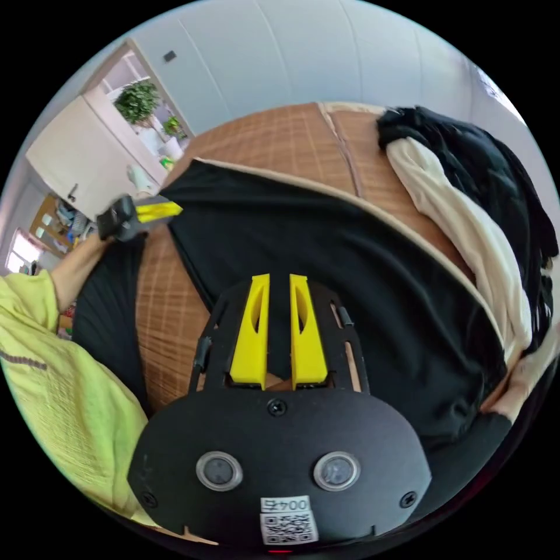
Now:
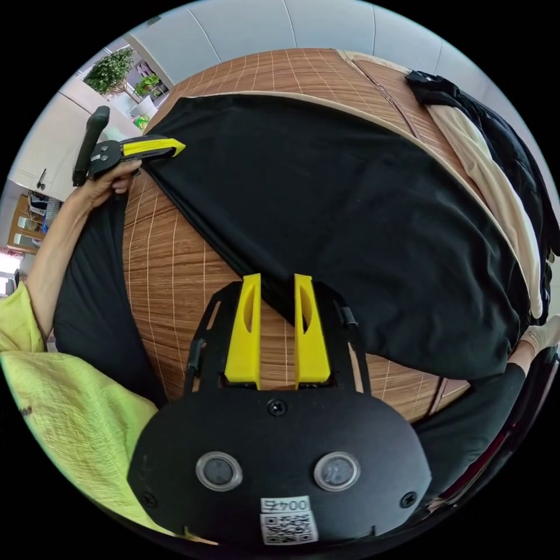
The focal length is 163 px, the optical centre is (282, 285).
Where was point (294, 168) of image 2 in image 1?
[243, 238]
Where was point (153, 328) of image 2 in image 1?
[149, 337]
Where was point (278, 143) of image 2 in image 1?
[238, 217]
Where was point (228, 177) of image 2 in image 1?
[206, 242]
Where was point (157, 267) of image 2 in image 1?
[160, 297]
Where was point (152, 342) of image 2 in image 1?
[147, 347]
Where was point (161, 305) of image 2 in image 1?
[157, 323]
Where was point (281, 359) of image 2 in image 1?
hidden
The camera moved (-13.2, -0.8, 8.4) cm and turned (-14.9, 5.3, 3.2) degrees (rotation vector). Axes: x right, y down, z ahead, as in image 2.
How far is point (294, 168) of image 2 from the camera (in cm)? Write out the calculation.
Same point in image 1: (243, 238)
Lens distortion: too large to triangulate
Depth ≈ 19.2 cm
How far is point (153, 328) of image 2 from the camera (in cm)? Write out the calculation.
Same point in image 1: (149, 337)
Lens distortion: too large to triangulate
Depth ≈ 23.9 cm
